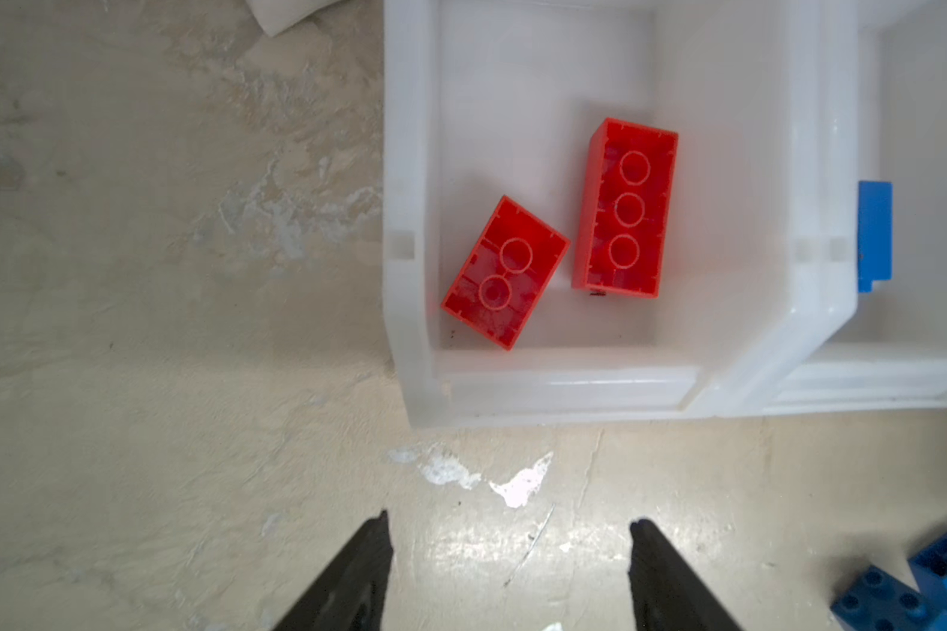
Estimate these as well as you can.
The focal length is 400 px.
### If the gripper were lined up over the blue lego located at (898, 627) but meant to reach the red studded plastic brick located at (517, 254), which way should it shift in the image, right or left?
left

### Suppose the blue lego located at (898, 627) gets nudged to the left in the picture; would it end up more centred?
yes

### Suppose the picture is drawn on a screen starting at its bottom row. Which shows up first, the red studded plastic brick located at (517, 254) or the blue lego located at (898, 627)?
the blue lego

